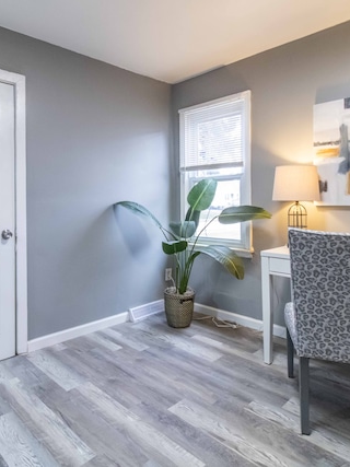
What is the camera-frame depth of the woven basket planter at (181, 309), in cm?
309.4
